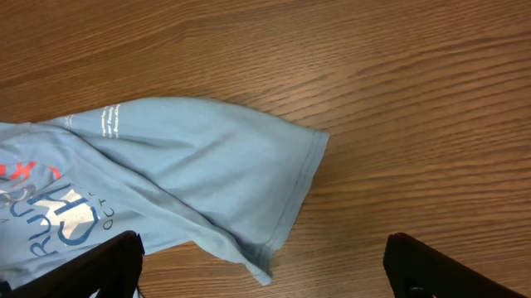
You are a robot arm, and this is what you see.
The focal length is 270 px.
What's the spacing between the jaw tips and the fabric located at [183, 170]? -> 25.1 centimetres
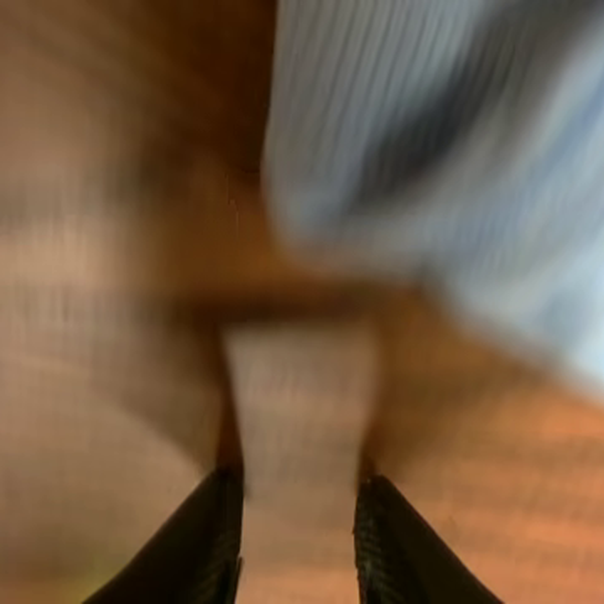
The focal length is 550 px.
What's the spacing between the jaw tips and the fabric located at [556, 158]? -> 6.7 centimetres
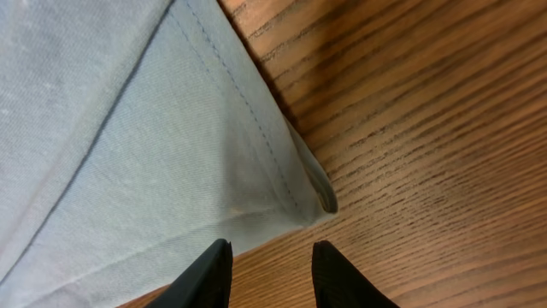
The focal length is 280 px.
What's the spacing between the jaw tips and the fabric located at [152, 166]? -> 6.6 centimetres
